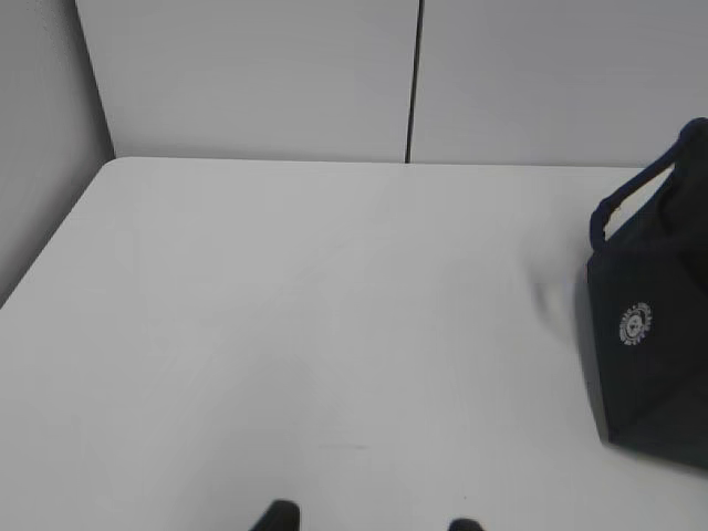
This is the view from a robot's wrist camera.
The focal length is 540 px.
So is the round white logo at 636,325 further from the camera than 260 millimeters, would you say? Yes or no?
yes
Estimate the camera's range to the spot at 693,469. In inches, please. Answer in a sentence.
The spot at 693,469 lies at roughly 14.2 inches from the camera.
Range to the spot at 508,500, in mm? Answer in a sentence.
Looking through the camera, the spot at 508,500 is about 338 millimeters away.
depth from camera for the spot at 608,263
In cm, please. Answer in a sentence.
The z-distance from the camera to the spot at 608,263 is 40.8 centimeters.
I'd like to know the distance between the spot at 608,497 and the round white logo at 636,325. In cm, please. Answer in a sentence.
The Euclidean distance from the spot at 608,497 to the round white logo at 636,325 measures 11.1 centimeters.
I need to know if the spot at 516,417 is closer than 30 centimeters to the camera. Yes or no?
no
